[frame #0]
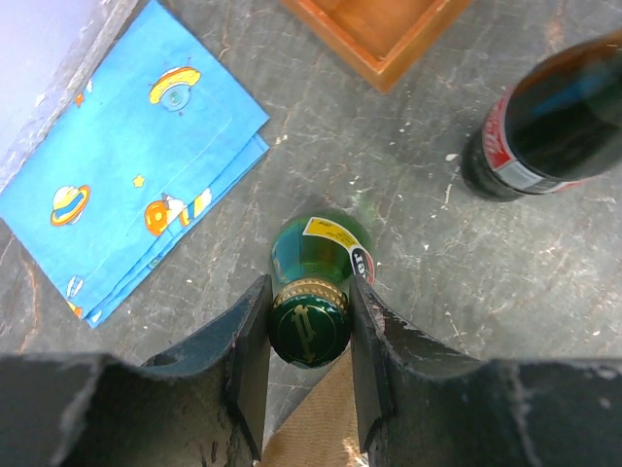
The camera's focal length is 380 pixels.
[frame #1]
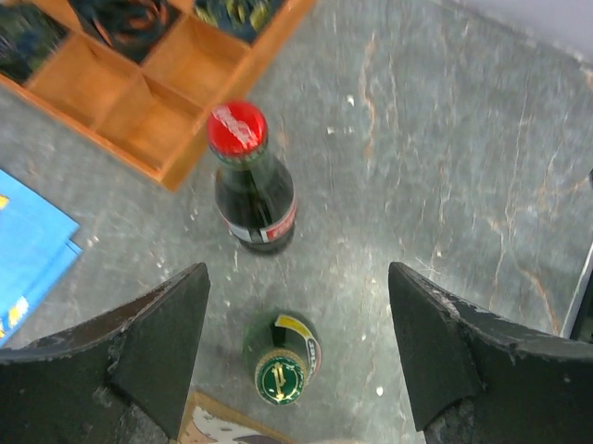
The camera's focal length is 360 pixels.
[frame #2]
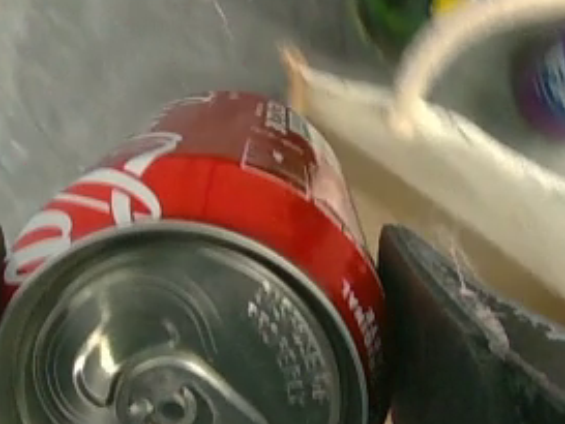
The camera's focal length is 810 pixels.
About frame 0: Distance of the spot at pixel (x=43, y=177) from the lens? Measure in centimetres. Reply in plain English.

Roughly 39.8 cm from the viewpoint.

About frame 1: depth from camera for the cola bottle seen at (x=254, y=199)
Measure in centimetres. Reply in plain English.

21.2 cm.

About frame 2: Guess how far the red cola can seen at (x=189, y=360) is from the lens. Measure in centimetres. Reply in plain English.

I'd estimate 11.0 cm.

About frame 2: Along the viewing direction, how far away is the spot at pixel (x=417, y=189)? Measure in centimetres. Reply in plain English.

Looks like 42.7 cm.

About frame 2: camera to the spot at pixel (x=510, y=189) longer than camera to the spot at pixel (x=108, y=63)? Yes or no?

No.

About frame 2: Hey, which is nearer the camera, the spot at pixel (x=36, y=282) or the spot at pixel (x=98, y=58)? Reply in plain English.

The spot at pixel (x=36, y=282) is closest.

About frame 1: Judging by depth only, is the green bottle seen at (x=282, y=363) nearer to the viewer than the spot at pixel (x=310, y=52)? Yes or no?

Yes.

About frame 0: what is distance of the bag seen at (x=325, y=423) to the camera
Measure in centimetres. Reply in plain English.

33.7 cm.

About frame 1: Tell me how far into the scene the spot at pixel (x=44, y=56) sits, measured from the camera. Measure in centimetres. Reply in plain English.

Around 37.5 cm.

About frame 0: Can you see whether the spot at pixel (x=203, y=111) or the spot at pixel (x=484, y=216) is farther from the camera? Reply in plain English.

The spot at pixel (x=203, y=111), I'd say.

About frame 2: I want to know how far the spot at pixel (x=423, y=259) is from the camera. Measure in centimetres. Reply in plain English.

That's 12.5 cm.

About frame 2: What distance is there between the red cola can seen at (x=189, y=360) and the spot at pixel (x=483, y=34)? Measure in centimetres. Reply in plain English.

About 38.3 cm apart.

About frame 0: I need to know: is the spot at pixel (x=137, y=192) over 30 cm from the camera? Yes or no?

Yes.

